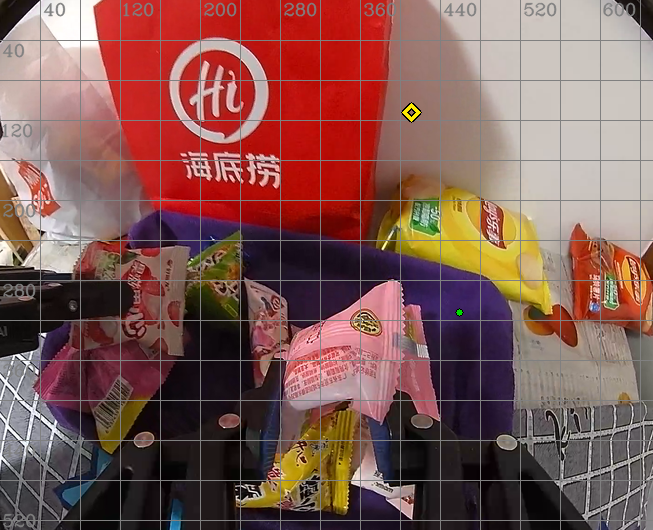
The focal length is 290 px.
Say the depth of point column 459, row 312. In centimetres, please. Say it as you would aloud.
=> Twenty centimetres
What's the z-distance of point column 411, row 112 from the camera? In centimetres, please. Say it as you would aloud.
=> Twenty-four centimetres
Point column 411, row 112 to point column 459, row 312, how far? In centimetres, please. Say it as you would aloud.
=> Nineteen centimetres
